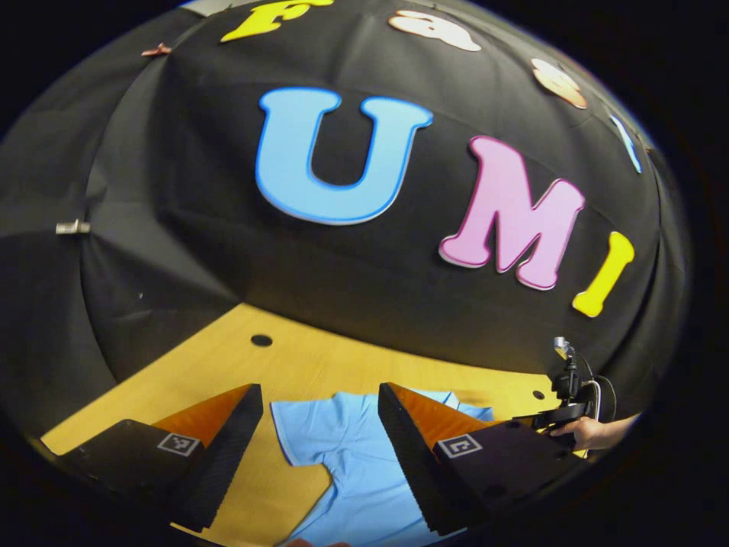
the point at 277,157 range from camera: 16 inches
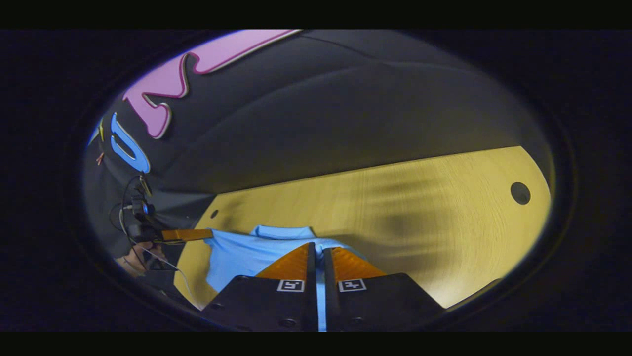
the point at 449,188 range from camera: 8 inches
